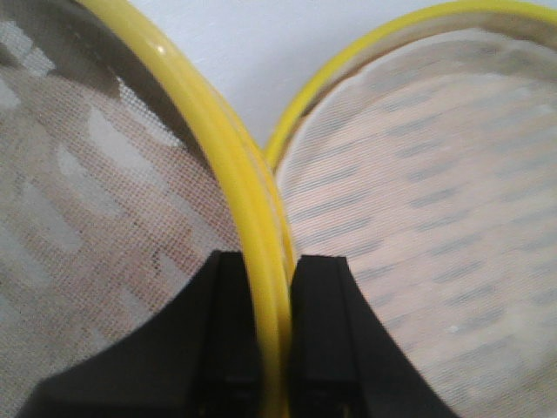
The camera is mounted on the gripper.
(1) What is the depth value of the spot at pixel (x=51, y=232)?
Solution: 15.1 centimetres.
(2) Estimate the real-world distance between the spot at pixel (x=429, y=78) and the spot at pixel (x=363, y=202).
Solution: 7.8 centimetres.
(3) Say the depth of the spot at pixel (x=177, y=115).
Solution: 13.6 centimetres.
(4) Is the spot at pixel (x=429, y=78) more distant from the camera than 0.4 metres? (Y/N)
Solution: N.
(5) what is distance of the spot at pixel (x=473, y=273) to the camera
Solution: 22.5 centimetres.
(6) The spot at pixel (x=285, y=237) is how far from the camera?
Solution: 11.3 centimetres.
